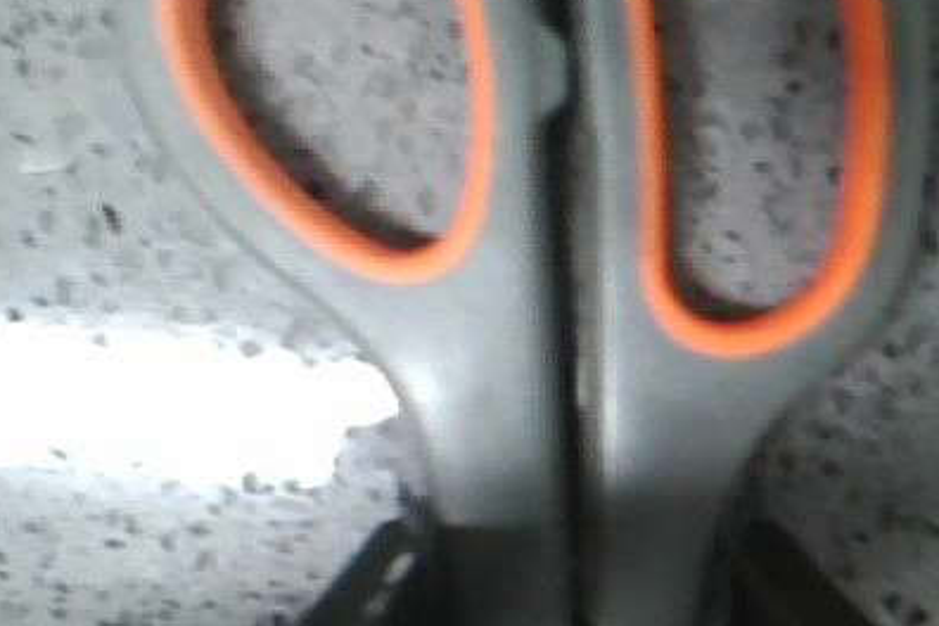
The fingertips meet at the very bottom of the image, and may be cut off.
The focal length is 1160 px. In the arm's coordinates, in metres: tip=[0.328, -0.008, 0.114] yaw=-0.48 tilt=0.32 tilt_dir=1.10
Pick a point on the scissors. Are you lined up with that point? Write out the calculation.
Scissors: pixel (591, 437)
Going straight down, the gripper lands at: (594, 615)
Gap right in the picture: about 0.001 m
Gap up in the picture: about 0.018 m
Picture right, in the arm's axes = (cos(yaw), sin(yaw)) = (cos(-0.48), sin(-0.48)) = (0.887, -0.462)
Picture up, in the arm's axes = (-sin(yaw), cos(yaw)) = (0.462, 0.887)
Move = gap right * picture right + gap up * picture up = 0.001 * (0.887, -0.462) + 0.018 * (0.462, 0.887) = (0.009, 0.016) m
Target = tip + move = (0.328, -0.008) + (0.009, 0.016) = (0.337, 0.008) m
Length of the move = sqrt(0.009^2 + 0.016^2) = 0.018 m
Lined up (within 0.02 m)? 0.018 < 0.02, so yes
